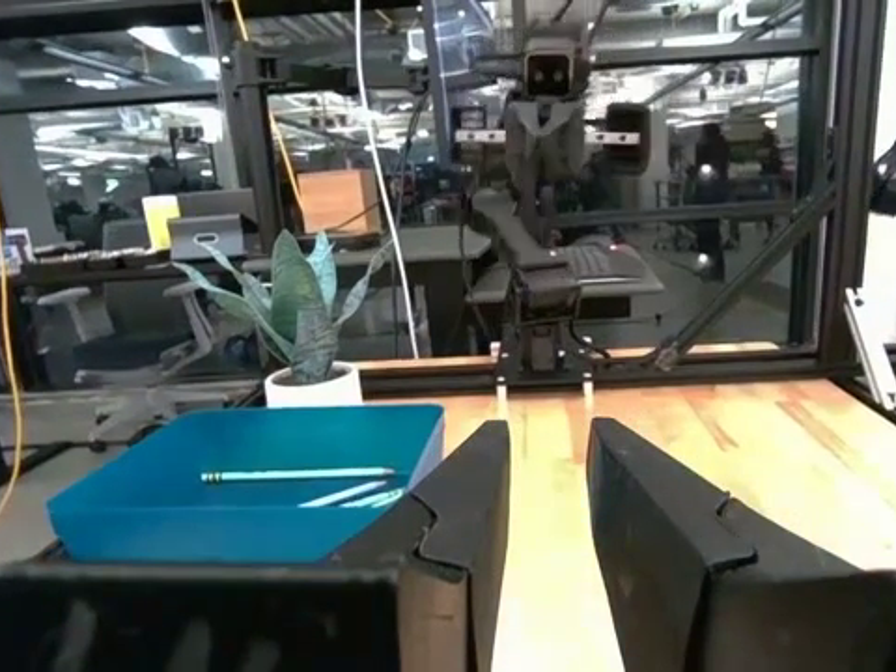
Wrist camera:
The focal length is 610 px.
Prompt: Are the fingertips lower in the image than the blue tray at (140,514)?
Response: No.

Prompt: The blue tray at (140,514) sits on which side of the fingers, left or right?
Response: Left.

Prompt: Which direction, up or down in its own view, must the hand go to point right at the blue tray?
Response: Down.

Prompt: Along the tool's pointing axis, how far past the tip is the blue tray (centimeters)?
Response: Approximately 24.0 cm.

